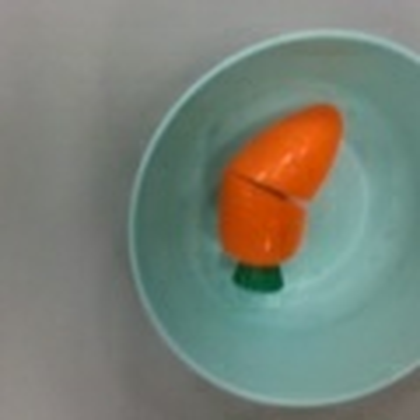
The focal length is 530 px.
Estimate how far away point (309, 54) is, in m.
0.183
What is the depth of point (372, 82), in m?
0.196
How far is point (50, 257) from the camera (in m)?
0.230
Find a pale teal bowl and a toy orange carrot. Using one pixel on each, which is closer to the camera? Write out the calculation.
Pale teal bowl: at (344, 327), depth: about 22.2 cm
Toy orange carrot: at (260, 222), depth: about 19.6 cm
Compare the depths: 19.6 < 22.2
Closer: toy orange carrot
